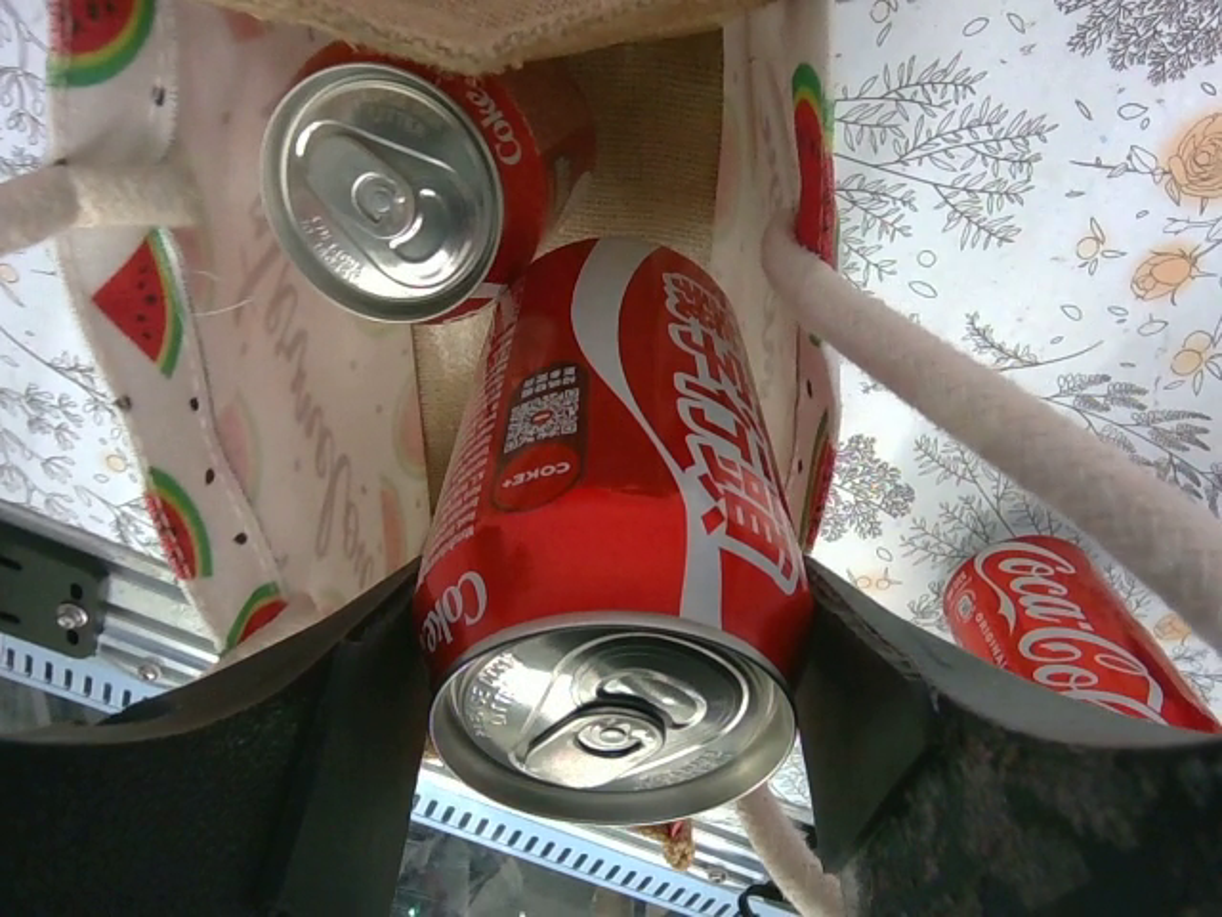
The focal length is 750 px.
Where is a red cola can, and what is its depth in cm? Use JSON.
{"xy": [613, 600], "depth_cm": 9.5}
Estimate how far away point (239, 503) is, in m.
0.19
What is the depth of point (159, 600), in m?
0.39
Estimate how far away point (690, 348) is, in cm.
13.6
